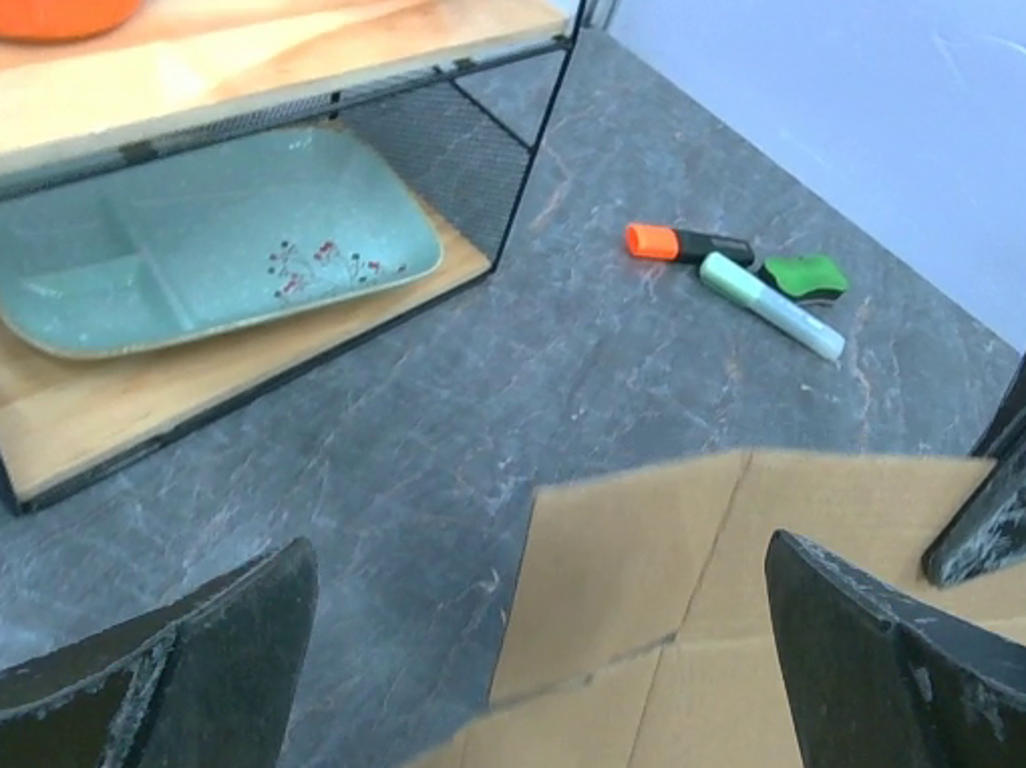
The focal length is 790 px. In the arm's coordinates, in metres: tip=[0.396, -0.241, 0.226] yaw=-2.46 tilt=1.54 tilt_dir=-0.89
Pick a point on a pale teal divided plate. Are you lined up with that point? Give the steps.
Pale teal divided plate: pixel (196, 244)
Going straight down, the gripper lands at: (520, 591)
Gap right in the image: about -0.139 m
Gap up in the image: about 0.260 m
Image right, in the arm's axes = (cos(yaw), sin(yaw)) = (cos(-2.46), sin(-2.46)) = (-0.777, -0.630)
Image up, in the arm's axes = (-sin(yaw), cos(yaw)) = (0.630, -0.777)
Move = gap right * image right + gap up * image up = -0.139 * (-0.777, -0.630) + 0.260 * (0.630, -0.777) = (0.272, -0.114) m
Goal = tip + move = (0.396, -0.241) + (0.272, -0.114) = (0.668, -0.355) m
Distance to move = sqrt(0.272^2 + (-0.114)^2) = 0.295 m
Lined up (within 0.02 m)? 0.295 >= 0.02, so no
